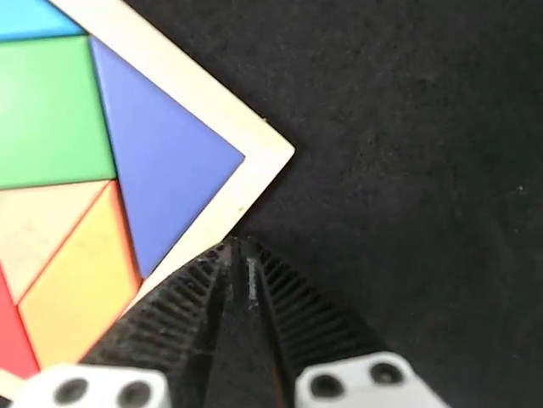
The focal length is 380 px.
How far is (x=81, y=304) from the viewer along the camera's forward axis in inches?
4.97

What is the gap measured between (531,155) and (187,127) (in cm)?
10.9

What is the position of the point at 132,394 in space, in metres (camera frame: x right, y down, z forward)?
(-0.026, 0.038, 0.075)

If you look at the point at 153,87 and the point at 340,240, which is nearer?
the point at 153,87

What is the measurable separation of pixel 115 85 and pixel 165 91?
1.3 cm

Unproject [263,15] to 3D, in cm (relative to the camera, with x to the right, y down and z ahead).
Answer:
(-0.1, -4.9, 10.4)

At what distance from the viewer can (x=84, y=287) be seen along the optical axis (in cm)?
12.5

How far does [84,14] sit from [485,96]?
11.5cm

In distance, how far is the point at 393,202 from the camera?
125 mm

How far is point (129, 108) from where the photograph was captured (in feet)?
0.34

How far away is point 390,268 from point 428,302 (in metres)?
0.02

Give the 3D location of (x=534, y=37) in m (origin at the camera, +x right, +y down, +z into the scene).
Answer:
(0.078, -0.047, 0.112)

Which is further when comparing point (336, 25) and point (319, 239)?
point (319, 239)

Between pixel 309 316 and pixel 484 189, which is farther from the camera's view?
pixel 484 189

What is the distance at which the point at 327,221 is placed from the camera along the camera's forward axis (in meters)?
0.12

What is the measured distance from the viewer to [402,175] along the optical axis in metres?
0.12

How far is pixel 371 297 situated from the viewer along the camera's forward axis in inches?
5.35

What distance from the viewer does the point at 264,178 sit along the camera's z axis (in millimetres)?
117

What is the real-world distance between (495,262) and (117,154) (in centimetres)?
13.0

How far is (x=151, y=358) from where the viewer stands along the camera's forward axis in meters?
0.09

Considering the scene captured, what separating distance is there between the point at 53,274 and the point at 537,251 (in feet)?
0.54
